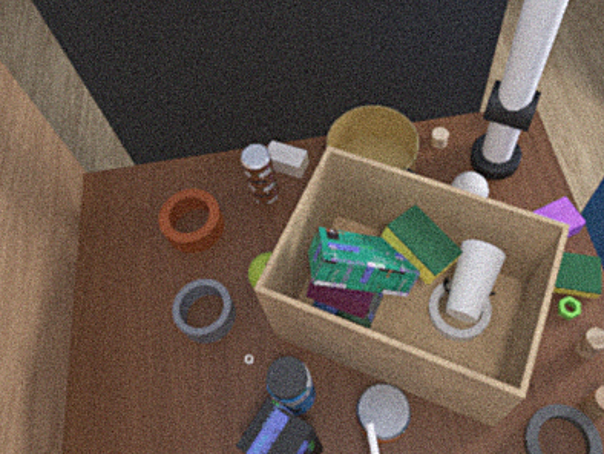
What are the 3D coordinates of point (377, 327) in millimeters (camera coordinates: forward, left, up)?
(1024, -132, -170)

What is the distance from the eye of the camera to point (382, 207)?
102.4 cm

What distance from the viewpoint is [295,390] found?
86.8 cm

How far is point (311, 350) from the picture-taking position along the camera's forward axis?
1.017 meters

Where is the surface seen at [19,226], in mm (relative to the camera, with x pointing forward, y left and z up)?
(949, 435, 3)

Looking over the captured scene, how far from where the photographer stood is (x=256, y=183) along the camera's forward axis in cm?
108.7

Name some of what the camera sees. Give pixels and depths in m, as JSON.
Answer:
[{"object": "cylinder", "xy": [600, 402], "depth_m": 0.858}, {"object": "can", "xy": [384, 411], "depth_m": 0.931}, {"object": "jar", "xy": [290, 385], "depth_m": 0.872}]

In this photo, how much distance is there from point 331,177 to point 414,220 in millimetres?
171

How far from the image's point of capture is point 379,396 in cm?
94.2

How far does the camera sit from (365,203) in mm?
1036

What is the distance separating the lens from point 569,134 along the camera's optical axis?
209.1cm

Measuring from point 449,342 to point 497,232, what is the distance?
0.207 meters

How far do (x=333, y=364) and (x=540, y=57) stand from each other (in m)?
0.584

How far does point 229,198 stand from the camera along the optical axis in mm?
1174
